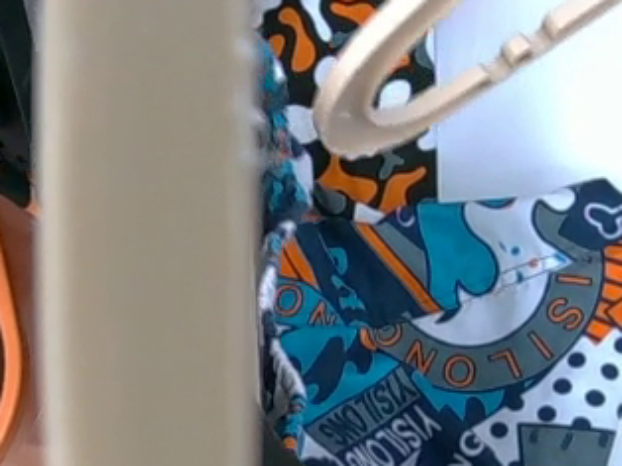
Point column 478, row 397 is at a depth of 48.5 centimeters.
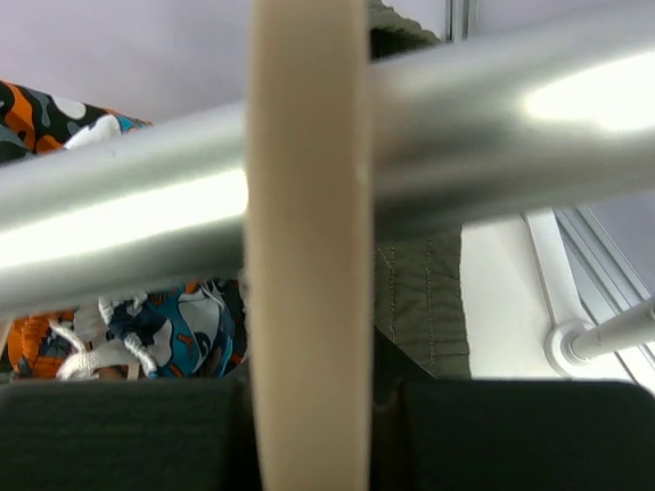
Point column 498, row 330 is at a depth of 48.9 centimeters.
